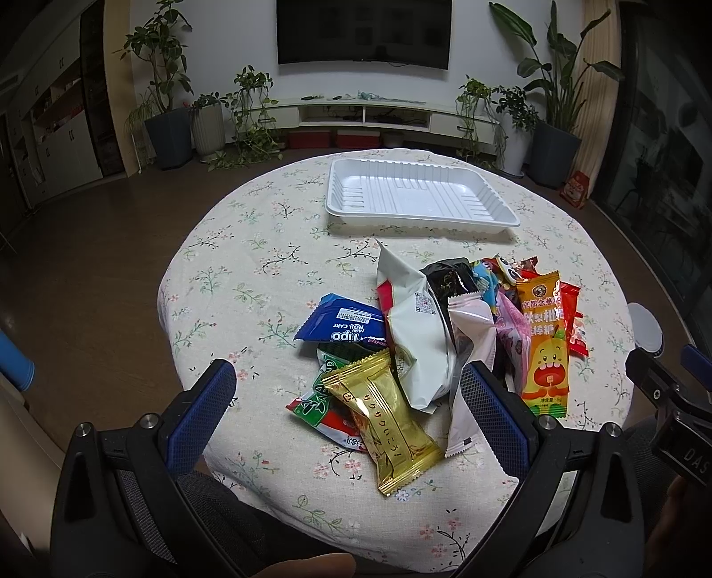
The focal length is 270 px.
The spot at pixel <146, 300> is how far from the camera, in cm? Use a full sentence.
The camera is separated from the spot at pixel <146, 300> by 101.2 cm.
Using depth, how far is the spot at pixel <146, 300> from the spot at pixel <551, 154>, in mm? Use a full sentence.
The real-world distance between the spot at pixel <146, 300> and the spot at pixel <551, 154> is approximately 2972 mm.
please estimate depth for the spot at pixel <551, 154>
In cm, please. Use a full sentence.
The spot at pixel <551, 154> has a depth from the camera of 165.9 cm.
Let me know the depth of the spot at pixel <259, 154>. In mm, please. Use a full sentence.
The estimated depth of the spot at pixel <259, 154> from the camera is 1961 mm.
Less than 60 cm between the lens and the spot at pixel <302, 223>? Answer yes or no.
Yes.
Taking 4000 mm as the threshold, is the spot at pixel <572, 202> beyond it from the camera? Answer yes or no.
No.
